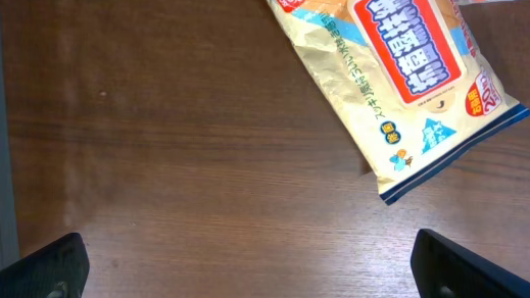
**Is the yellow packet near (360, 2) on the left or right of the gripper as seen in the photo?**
right

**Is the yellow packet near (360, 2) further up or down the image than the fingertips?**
up

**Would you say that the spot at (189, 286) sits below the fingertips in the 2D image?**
yes

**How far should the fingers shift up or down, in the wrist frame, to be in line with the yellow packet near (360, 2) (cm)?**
5.2 up

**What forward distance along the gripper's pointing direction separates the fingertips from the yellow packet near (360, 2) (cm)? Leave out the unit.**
17.8

